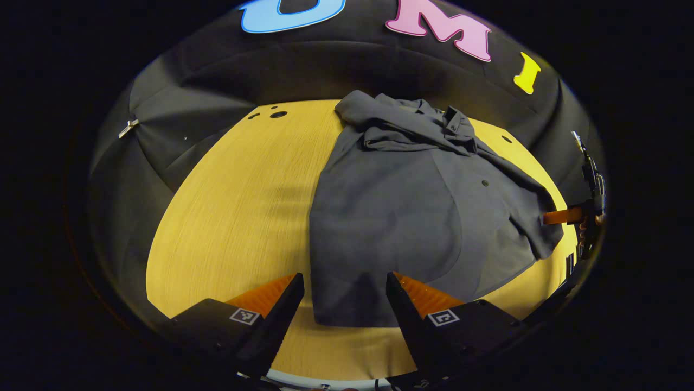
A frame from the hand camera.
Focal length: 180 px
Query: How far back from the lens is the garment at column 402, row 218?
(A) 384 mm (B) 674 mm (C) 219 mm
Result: (C) 219 mm
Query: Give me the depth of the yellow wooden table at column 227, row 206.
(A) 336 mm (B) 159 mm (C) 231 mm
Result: (C) 231 mm
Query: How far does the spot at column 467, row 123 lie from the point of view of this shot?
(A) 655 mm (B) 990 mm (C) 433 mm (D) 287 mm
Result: (D) 287 mm
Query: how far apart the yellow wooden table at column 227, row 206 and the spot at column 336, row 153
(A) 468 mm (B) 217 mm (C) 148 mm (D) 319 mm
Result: (B) 217 mm
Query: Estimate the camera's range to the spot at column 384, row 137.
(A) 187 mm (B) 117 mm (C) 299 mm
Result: (C) 299 mm
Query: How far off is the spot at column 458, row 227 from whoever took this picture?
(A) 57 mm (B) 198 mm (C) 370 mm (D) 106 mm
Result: (B) 198 mm
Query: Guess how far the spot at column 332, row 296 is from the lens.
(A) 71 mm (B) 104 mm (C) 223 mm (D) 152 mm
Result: (D) 152 mm
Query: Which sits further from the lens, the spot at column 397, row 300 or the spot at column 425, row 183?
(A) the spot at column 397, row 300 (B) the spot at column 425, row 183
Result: (B) the spot at column 425, row 183
